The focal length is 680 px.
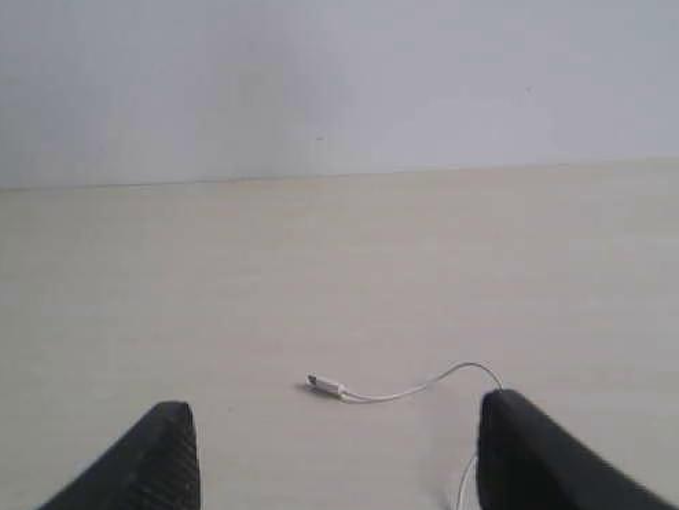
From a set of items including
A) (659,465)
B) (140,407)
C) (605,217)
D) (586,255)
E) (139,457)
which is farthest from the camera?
(605,217)

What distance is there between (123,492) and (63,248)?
58.9 cm

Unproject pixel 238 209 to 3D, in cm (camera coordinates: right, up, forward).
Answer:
(-10.1, 4.6, 67.7)

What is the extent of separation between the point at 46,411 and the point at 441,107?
460 millimetres

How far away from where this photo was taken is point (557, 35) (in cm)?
63.9

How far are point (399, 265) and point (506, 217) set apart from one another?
0.412 ft

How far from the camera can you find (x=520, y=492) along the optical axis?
0.084 meters

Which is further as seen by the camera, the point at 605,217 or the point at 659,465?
the point at 605,217

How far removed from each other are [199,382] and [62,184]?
0.440 metres

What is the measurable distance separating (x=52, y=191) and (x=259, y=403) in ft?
1.480

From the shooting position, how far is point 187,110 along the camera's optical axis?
28.31 inches

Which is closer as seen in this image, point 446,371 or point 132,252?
point 446,371

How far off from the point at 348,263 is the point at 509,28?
0.901ft

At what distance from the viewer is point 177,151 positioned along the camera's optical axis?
74.6cm

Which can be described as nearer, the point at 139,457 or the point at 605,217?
the point at 139,457

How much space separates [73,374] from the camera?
1.509 feet

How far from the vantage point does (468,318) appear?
0.488 meters

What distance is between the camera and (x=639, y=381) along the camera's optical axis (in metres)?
0.418

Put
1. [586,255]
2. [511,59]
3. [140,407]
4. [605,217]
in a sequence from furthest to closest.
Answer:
[511,59]
[605,217]
[586,255]
[140,407]

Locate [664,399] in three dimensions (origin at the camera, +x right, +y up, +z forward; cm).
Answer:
(19.0, -8.4, 40.3)

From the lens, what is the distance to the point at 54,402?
0.436 m

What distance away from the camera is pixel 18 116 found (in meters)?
0.746

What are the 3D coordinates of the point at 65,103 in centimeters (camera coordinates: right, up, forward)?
(-29.7, 16.4, 73.1)
